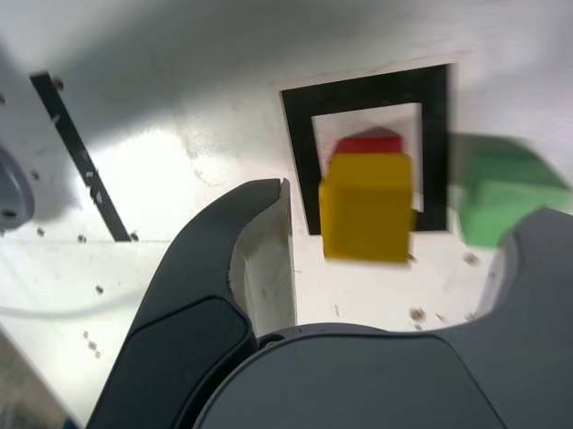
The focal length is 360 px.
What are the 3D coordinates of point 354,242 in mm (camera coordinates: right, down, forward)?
(32, 13, 170)

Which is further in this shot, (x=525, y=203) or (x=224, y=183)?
(x=224, y=183)

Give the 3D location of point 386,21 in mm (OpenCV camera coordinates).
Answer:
(52, -101, 186)

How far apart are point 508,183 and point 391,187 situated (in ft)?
0.214

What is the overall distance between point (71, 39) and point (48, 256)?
23.5 cm

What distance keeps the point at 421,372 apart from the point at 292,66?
193 millimetres

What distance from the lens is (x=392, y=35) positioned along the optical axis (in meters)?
0.188

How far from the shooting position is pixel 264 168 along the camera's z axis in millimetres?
250

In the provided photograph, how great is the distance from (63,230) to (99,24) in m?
0.204

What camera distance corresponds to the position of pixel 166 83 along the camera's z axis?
237mm

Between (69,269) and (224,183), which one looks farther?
(69,269)

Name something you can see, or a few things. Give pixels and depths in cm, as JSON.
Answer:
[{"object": "red cube", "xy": [368, 143], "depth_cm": 21.4}, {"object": "straight black tape strip", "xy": [80, 157], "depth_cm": 29.0}, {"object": "yellow cube", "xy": [368, 206], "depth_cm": 16.2}, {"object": "green cube", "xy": [498, 187], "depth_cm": 17.5}]

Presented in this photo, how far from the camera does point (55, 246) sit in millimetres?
361

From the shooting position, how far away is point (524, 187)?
17.2 cm

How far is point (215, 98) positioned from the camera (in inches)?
9.17

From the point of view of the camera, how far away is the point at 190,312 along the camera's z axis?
7.1 cm

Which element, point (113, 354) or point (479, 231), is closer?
point (479, 231)

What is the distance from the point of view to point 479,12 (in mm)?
174
